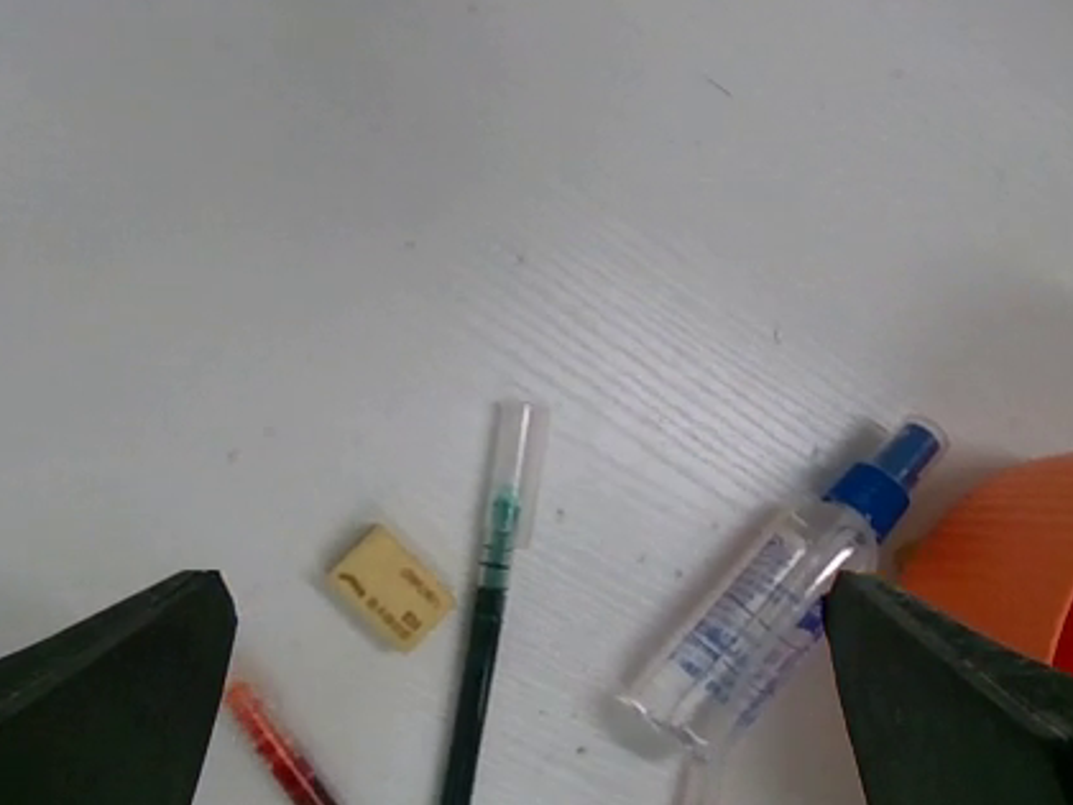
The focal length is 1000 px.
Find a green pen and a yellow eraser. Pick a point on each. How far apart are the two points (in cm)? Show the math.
Green pen: at (479, 647), depth ≈ 29.4 cm
Yellow eraser: at (389, 586), depth ≈ 28.2 cm
Difference across the image ≈ 3.1 cm
Depth difference = 29.4 - 28.2 = 1.2 cm
Distance = sqrt(difference across the image^2 + depth difference^2) = sqrt(3.1^2 + 1.2^2) = 3.3 cm
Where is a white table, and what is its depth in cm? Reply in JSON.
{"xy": [126, 162], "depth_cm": 27.2}
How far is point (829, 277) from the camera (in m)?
0.33
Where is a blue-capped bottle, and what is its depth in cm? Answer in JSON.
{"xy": [765, 622], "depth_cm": 31.9}
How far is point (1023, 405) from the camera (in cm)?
35.1
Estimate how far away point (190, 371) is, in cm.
27.7
